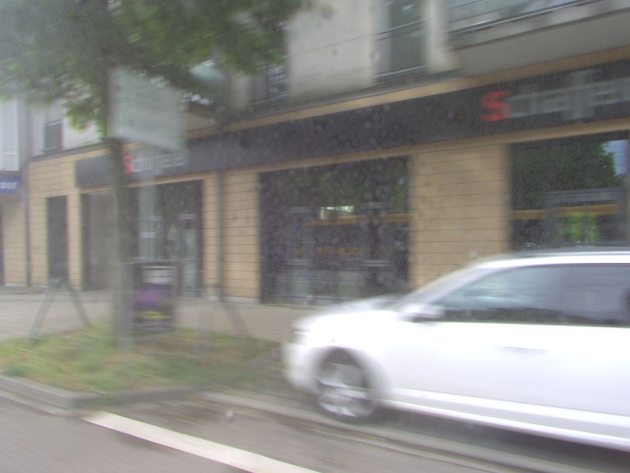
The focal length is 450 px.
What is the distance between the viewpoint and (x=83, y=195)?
13.8m

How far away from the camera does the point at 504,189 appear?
308 inches

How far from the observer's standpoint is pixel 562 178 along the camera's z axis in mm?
15149

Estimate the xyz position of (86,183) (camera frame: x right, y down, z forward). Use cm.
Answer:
(-698, -155, 1338)

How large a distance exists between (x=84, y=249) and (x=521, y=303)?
13150 millimetres

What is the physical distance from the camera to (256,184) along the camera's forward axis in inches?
409

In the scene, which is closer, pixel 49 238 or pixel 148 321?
pixel 148 321

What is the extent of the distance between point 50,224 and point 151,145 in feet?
38.4

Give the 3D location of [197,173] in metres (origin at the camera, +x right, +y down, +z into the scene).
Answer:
(-2.98, -1.54, 11.28)

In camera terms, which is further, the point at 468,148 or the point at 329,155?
the point at 329,155

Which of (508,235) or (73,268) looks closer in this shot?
(508,235)

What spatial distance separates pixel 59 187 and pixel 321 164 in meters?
9.78

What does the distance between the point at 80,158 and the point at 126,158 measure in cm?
906

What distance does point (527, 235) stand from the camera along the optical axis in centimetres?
1923

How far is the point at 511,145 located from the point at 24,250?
15644 mm

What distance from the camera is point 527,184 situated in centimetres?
1600

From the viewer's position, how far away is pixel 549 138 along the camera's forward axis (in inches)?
296

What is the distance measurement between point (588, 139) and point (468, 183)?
6.38 feet

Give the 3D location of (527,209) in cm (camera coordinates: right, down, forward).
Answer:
(896, -105, 1925)

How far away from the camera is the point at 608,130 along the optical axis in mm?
7133

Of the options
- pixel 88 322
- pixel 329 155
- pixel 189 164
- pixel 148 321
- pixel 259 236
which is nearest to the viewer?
pixel 148 321

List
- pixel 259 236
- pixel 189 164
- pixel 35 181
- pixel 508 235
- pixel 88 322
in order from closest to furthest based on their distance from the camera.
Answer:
pixel 88 322 < pixel 508 235 < pixel 259 236 < pixel 189 164 < pixel 35 181

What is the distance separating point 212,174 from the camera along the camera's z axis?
435 inches
